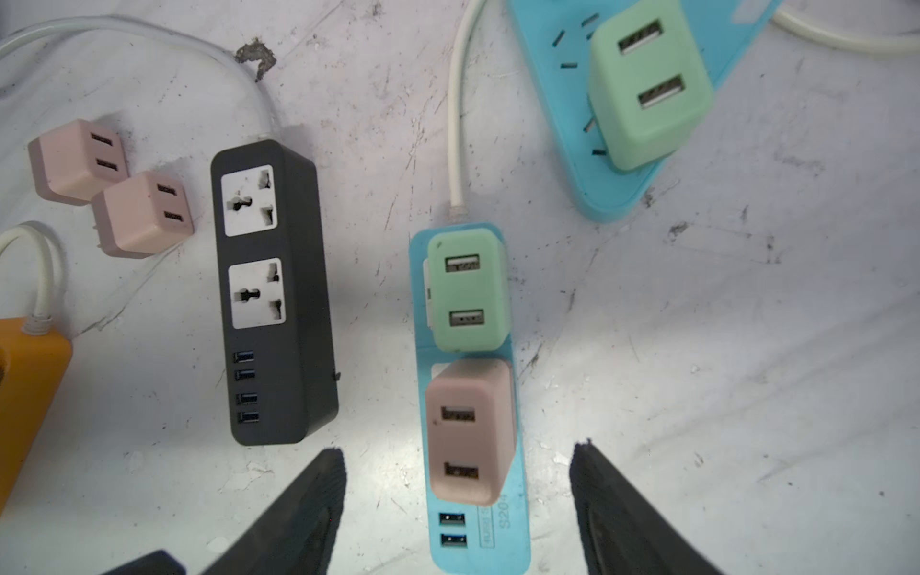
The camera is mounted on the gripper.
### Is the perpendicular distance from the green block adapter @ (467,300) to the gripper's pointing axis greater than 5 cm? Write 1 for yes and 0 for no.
0

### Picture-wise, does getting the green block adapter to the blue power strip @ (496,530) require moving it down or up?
down

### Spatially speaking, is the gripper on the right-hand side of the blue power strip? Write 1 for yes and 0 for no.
0

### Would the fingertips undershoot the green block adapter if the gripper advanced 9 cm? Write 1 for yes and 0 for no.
0

